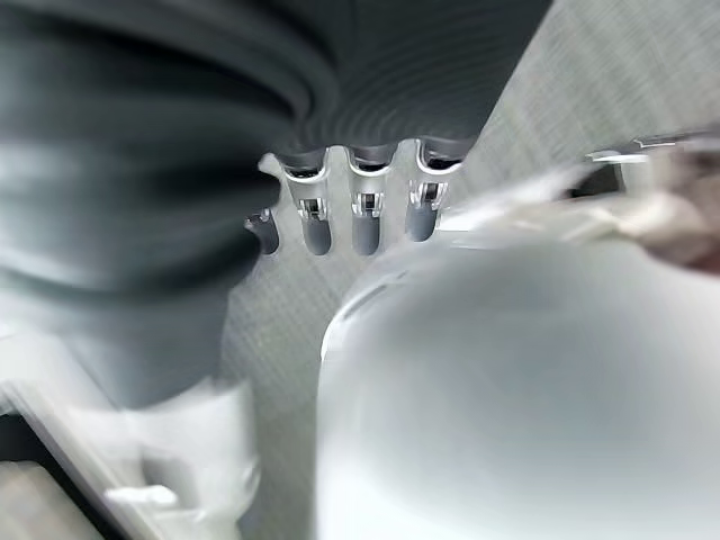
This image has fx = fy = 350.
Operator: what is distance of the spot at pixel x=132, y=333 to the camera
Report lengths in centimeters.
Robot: About 6.6 centimeters from the camera.
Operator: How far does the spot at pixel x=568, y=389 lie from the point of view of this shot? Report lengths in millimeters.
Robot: Maybe 178 millimeters.
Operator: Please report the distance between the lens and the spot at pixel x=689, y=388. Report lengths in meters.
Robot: It's about 0.166 meters away.
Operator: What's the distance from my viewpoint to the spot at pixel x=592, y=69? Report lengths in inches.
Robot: The camera is 19.2 inches from the spot at pixel x=592, y=69.
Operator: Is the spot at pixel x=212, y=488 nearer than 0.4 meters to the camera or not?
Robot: yes
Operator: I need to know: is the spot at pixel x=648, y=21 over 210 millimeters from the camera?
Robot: yes
